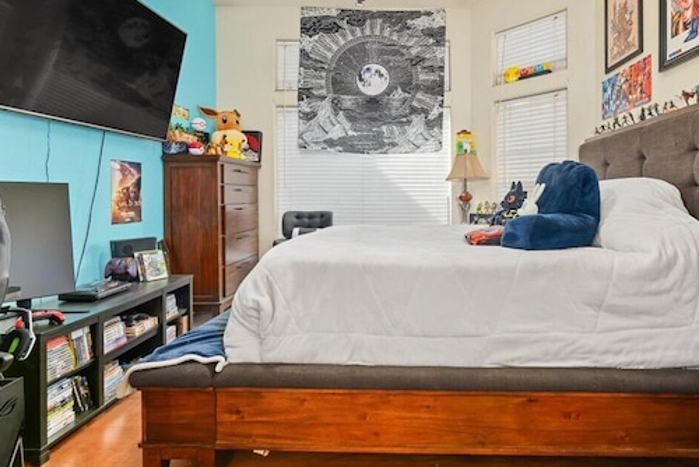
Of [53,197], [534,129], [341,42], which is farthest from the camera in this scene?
[341,42]

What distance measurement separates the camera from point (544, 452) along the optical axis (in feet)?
5.01

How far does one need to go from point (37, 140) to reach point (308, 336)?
1.79m

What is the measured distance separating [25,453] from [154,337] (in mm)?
1018

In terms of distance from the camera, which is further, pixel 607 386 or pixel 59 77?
pixel 59 77

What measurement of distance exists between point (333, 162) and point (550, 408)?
3.64 m

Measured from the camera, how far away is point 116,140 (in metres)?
3.13

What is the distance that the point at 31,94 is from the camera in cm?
230

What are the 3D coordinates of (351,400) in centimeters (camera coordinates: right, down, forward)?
(1, 55, 158)

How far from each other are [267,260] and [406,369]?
1.95 ft

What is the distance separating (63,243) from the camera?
7.62ft

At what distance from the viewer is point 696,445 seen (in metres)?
1.48

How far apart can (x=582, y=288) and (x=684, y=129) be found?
96 cm

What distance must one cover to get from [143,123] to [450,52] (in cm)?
296

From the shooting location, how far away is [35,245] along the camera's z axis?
221cm

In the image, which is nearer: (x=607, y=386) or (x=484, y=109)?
(x=607, y=386)

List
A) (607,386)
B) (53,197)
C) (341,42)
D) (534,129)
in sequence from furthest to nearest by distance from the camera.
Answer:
1. (341,42)
2. (534,129)
3. (53,197)
4. (607,386)

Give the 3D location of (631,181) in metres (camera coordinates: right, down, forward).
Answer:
(1.22, -0.23, 1.99)

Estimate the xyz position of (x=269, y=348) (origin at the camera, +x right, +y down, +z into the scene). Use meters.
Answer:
(-0.26, 0.39, 1.63)

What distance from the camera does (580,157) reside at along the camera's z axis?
309 centimetres

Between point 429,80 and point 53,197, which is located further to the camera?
point 429,80

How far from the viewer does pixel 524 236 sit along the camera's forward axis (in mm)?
1729

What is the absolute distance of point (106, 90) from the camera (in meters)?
2.85
